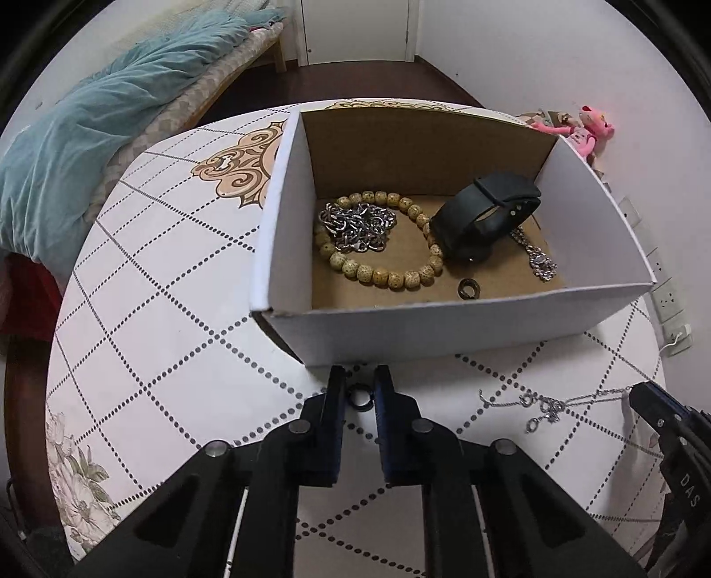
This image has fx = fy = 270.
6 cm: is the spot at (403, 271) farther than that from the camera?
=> yes
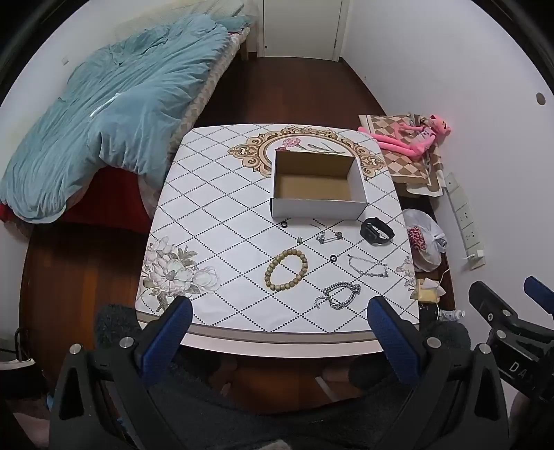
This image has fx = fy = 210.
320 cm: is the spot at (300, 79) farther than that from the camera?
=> no
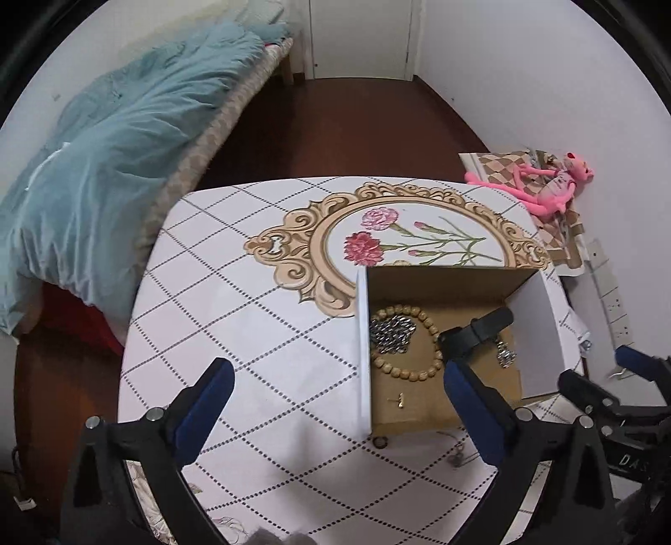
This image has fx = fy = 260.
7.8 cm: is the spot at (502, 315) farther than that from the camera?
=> yes
